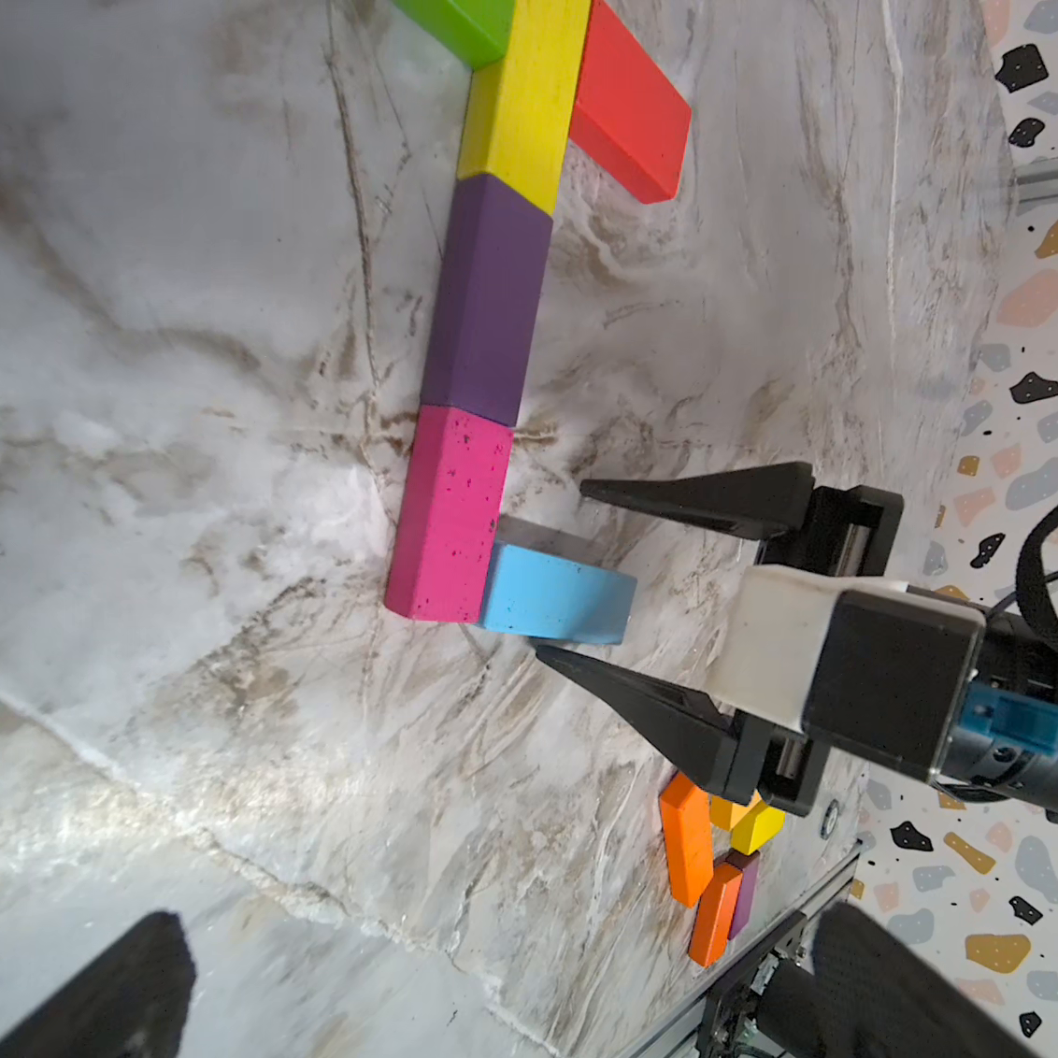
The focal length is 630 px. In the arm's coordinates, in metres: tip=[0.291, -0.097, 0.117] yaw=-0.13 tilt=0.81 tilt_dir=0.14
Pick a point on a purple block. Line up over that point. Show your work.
Purple block: at (488, 302)
Going straight down, the gripper lands at: (218, 704)
Gap right in the picture ≈ 0.083 m
Gap up in the picture ≈ 0.098 m
Picture right, in the arm's axes = (cos(yaw), sin(yaw)) = (cos(-0.13), sin(-0.13)) = (0.992, -0.130)
Picture up, in the arm's axes = (-sin(yaw), cos(yaw)) = (0.130, 0.992)
Move = gap right * picture right + gap up * picture up = 0.083 * (0.992, -0.130) + 0.098 * (0.130, 0.992) = (0.095, 0.086) m
Target = tip + move = (0.291, -0.097) + (0.095, 0.086) = (0.386, -0.011) m
Length of the move = sqrt(0.095^2 + 0.086^2) = 0.128 m
Lined up already (within 0.02 m)? 0.128 >= 0.02, so no
